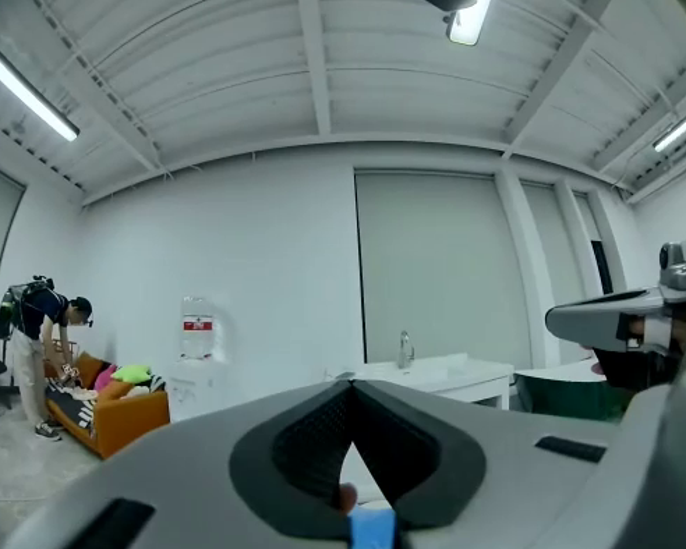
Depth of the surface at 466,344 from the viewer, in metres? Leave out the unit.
1.45
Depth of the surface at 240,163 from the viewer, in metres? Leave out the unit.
1.80
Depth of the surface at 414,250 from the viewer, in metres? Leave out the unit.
1.66
